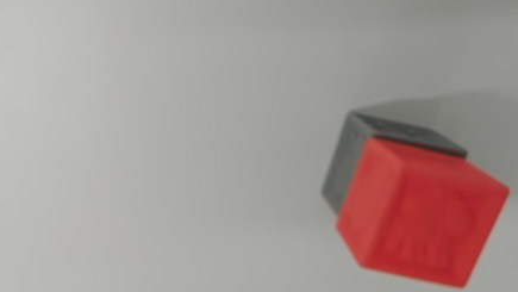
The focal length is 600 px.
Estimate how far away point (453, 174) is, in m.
0.29
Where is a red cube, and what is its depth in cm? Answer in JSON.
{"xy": [419, 211], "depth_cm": 29.2}
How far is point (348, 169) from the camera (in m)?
0.36
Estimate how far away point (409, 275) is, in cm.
30.4
